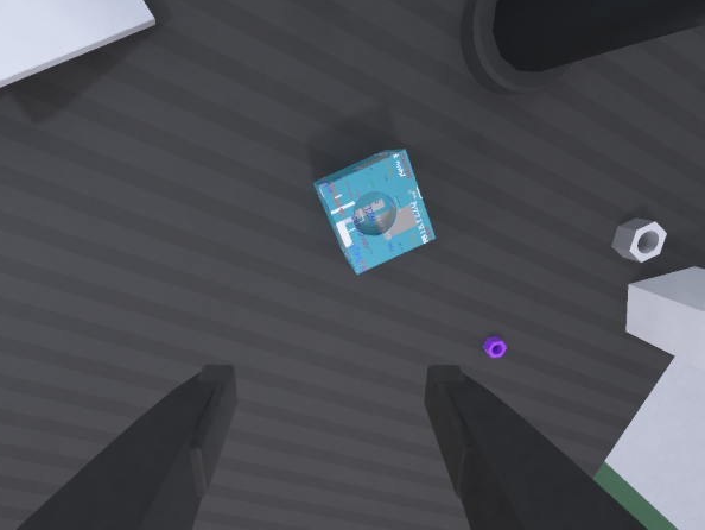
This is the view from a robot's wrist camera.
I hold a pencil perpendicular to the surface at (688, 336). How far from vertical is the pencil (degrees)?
90 deg
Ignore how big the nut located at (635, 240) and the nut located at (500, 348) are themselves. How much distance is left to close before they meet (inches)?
5.2 in
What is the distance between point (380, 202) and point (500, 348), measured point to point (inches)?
7.6 in
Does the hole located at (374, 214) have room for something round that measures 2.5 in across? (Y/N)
N
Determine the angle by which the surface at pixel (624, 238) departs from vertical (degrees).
0 deg
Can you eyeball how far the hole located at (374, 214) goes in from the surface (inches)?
0.4 in
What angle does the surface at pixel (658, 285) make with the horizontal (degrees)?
90 deg
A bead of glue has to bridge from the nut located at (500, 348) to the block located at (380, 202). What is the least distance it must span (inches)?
5.3 in
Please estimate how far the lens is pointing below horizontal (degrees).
68 deg
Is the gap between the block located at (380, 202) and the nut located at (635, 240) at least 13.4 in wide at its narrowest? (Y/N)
N
